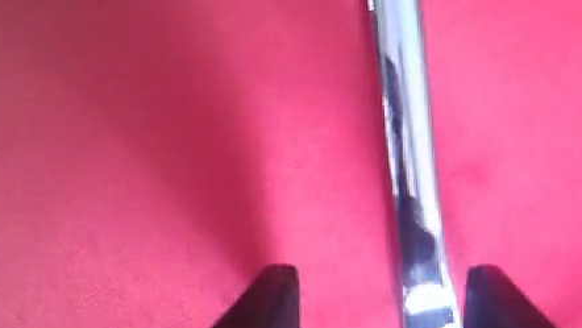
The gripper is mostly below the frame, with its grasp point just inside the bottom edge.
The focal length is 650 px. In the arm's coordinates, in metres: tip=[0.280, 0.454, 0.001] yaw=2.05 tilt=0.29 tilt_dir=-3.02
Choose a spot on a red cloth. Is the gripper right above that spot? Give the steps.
Red cloth: pixel (173, 111)
Spot straight below the gripper: (380, 295)
Offset right in the picture ≈ -0.040 m
Offset up in the picture ≈ 0.036 m
Picture right, in the arm's axes = (cos(yaw), sin(yaw)) = (cos(2.05), sin(2.05)) = (-0.461, 0.887)
Picture up, in the arm's axes = (-sin(yaw), cos(yaw)) = (-0.887, -0.461)
Move = offset right × picture right + offset up × picture up = -0.040 × (-0.461, 0.887) + 0.036 × (-0.887, -0.461) = (-0.013, -0.052) m
Goal = tip + move = (0.280, 0.454) + (-0.013, -0.052) = (0.267, 0.402) m
Distance to move = √((-0.013)² + (-0.052)²) = 0.054 m
Lined up (within 0.02 m)? 0.054 ≥ 0.02, so no
